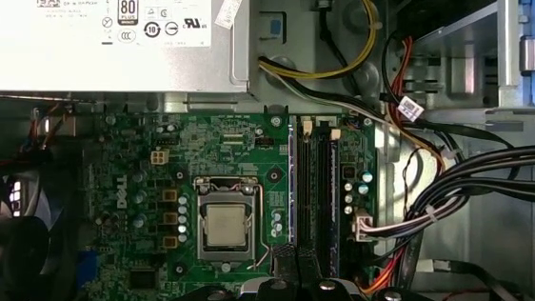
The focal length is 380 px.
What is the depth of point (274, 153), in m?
0.300
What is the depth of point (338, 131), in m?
0.282
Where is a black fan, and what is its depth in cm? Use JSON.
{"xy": [23, 250], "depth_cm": 19.7}
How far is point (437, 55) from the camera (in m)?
0.302
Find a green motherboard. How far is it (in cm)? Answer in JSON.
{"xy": [192, 196], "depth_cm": 29.8}
